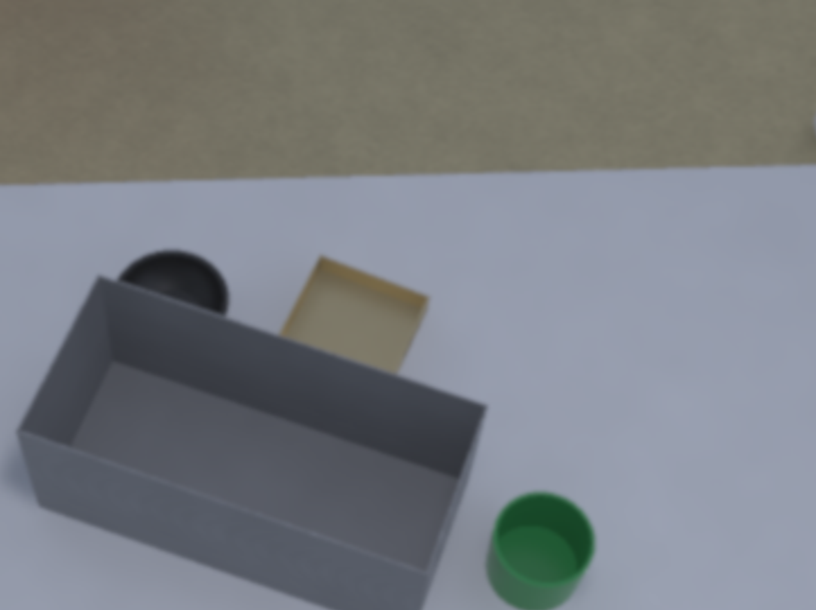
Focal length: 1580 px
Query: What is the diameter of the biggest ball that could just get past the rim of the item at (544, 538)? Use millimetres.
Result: 68 millimetres
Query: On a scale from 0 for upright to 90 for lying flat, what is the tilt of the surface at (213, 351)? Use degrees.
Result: 0°
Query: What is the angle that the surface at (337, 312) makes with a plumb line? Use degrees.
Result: 90°
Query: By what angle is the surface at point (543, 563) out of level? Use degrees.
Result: 0°
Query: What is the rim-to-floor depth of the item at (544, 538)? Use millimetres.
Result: 52 millimetres
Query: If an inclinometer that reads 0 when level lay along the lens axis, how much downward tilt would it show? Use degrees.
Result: 58°
